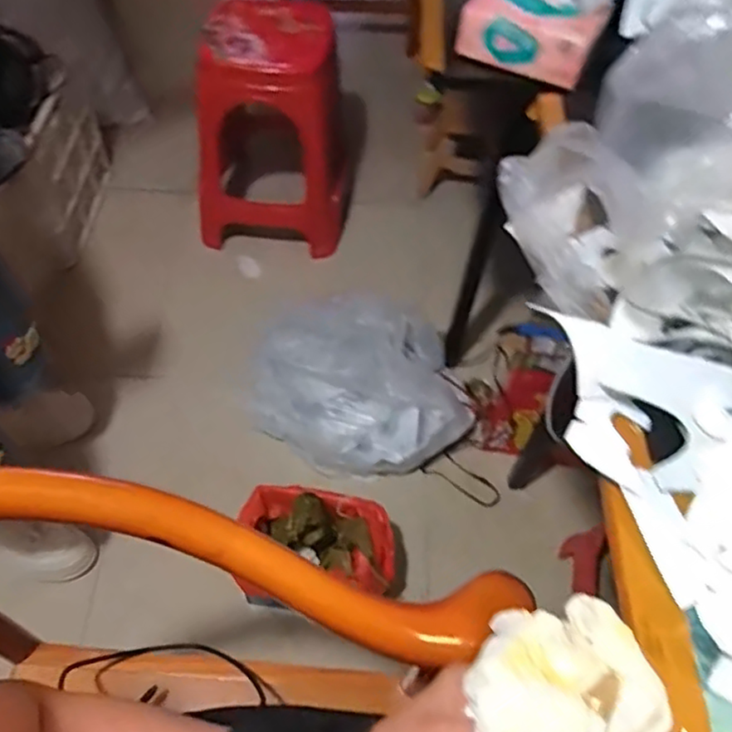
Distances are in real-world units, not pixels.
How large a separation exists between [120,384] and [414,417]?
602mm

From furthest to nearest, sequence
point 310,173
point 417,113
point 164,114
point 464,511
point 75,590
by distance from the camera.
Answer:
point 417,113 > point 164,114 > point 310,173 > point 464,511 > point 75,590

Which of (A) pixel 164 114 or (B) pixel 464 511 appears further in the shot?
(A) pixel 164 114

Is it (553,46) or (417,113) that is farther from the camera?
(417,113)

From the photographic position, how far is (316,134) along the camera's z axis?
138.4 centimetres

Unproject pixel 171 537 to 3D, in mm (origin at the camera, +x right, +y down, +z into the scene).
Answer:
(-134, 118, 422)

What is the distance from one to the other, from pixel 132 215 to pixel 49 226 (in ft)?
0.897

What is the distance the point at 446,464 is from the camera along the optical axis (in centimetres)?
128.8

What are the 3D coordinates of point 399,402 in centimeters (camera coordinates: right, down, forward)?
(6.2, 7.5, 124.0)

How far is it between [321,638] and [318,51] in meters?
1.097

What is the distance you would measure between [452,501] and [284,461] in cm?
34.1

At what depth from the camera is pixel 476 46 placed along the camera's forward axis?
72.4cm

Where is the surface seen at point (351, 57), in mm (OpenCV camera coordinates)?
(-51, -885, 2013)

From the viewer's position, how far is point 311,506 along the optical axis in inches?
39.23

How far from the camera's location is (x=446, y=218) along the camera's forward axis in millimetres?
1702

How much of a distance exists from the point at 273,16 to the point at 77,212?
62.1cm

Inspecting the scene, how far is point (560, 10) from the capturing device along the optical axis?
0.697 meters

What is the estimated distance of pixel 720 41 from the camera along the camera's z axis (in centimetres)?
45.9

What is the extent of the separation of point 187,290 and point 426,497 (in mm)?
793

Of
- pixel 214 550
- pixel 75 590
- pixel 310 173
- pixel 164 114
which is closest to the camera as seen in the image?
pixel 214 550

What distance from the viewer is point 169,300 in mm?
1594

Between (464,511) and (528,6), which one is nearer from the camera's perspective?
(528,6)

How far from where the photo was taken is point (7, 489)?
1.274 ft
